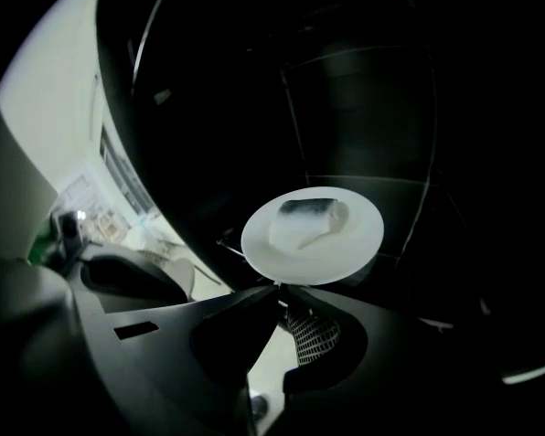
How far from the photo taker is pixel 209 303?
0.219 ft

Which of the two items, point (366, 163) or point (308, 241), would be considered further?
point (366, 163)

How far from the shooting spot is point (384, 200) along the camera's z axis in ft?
0.798

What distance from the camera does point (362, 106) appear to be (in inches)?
6.74

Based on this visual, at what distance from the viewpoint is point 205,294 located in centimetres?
89.9

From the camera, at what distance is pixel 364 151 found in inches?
8.50

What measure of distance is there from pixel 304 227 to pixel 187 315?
0.394 ft

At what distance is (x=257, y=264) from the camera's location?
4.81 inches

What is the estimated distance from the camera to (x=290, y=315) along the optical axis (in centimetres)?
9.3

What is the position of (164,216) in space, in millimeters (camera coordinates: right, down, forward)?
(-128, -2, 141)

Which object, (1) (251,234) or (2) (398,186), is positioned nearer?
(1) (251,234)

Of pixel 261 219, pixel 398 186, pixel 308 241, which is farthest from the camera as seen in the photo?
pixel 398 186

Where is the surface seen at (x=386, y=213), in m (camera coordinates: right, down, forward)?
(0.255, -0.011, 0.254)

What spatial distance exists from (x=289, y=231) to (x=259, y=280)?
16.9 centimetres

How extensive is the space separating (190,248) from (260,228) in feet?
0.339

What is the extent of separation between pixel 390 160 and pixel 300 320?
0.963ft

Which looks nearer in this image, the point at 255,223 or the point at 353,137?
the point at 255,223

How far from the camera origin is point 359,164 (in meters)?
0.237

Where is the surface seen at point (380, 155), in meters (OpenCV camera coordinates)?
(0.202, -0.119, 0.203)

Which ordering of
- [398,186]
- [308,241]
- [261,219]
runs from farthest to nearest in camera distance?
[398,186]
[261,219]
[308,241]

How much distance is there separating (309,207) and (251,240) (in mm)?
73

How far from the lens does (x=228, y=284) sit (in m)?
0.229
